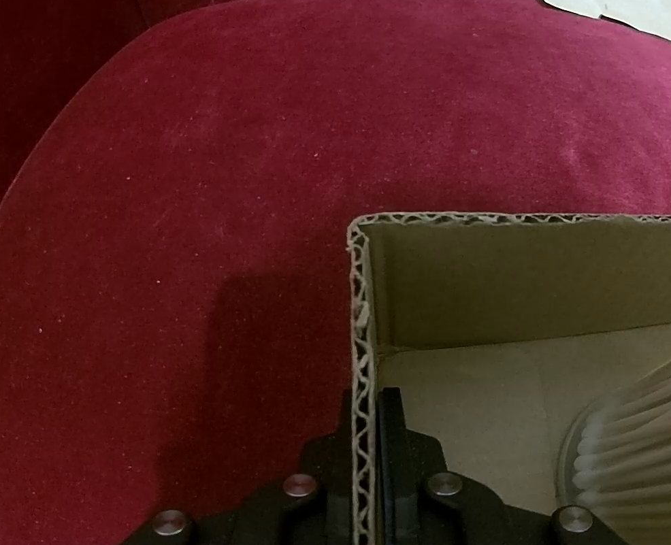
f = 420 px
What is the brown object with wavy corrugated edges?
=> An open cardboard box
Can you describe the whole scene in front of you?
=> My dark gripper is closed around one wall of an open cardboard box, which has a pale, ridged object inside it. The box is on a red, velvety surface with a rounded edge. Part of something pale shows at the top right corner.
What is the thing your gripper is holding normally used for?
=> Storing or shipping things
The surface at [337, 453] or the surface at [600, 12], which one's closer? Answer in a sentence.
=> Between the surface at [600, 12] and the surface at [337, 453], the one more in the foreground is the surface at [337, 453].
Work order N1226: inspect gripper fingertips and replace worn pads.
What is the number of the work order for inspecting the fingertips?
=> The work order number is N1226.
